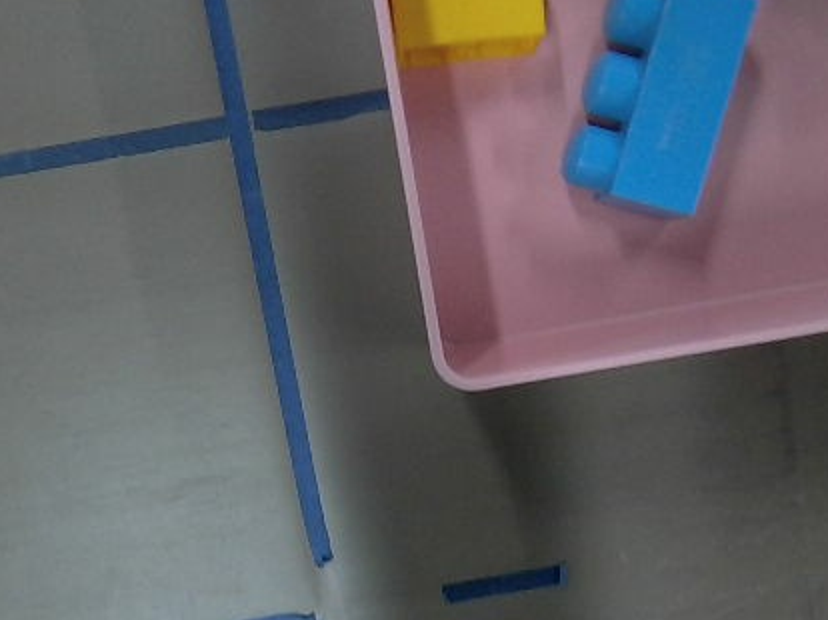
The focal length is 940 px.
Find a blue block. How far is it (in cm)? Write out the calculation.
Position in the image: (659, 91)
Edges: (592, 71), (724, 109)
Apparent size = √((724 − 592)² + (109 − 71)²) = 137 px
True size ≈ 5.8 cm
Distance = focal length × true size ÷ apparent size = 940 × 5.8 ÷ 137 = 39.8 cm
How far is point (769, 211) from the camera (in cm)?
44.0
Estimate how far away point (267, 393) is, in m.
0.451
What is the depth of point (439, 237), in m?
0.438
